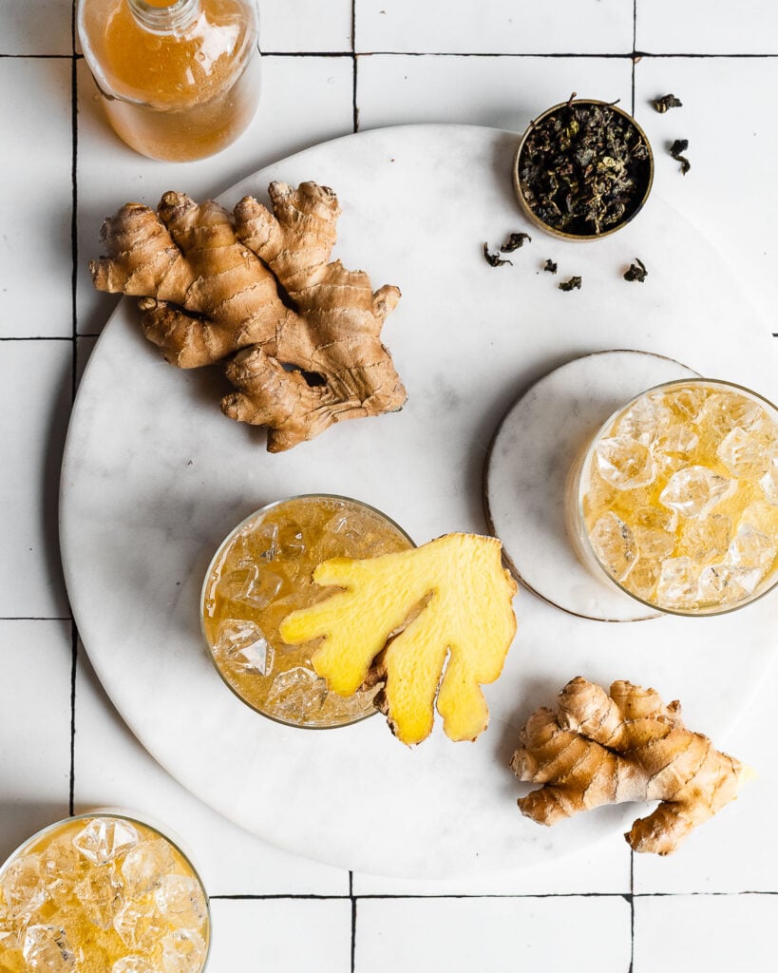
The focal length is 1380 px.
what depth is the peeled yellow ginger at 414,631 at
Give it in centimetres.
42.4 cm, roughly.
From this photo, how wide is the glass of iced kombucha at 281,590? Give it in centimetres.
Something like 7.7 cm.
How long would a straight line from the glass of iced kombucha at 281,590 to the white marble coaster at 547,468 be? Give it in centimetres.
Approximately 10.8 cm.
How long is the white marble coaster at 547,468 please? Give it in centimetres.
It comes to about 8.9 cm.
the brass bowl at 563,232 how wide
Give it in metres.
0.051 m or so.
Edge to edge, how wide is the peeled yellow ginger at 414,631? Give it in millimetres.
About 72 mm.
